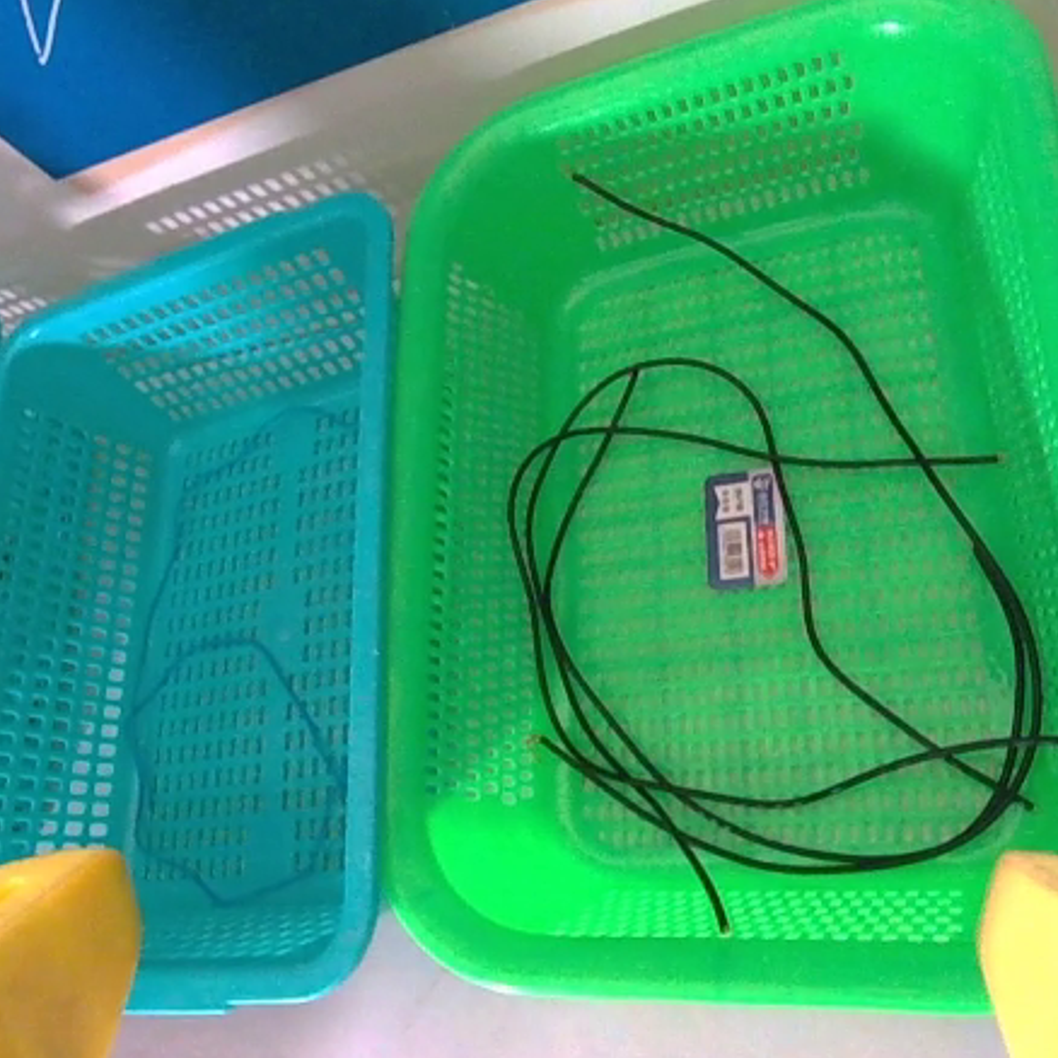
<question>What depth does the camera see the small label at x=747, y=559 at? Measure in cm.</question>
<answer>41.8 cm</answer>
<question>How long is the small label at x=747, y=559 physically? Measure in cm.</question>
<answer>5.2 cm</answer>
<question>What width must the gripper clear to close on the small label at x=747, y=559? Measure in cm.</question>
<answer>3.3 cm</answer>
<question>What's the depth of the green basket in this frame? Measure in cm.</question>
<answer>41.8 cm</answer>
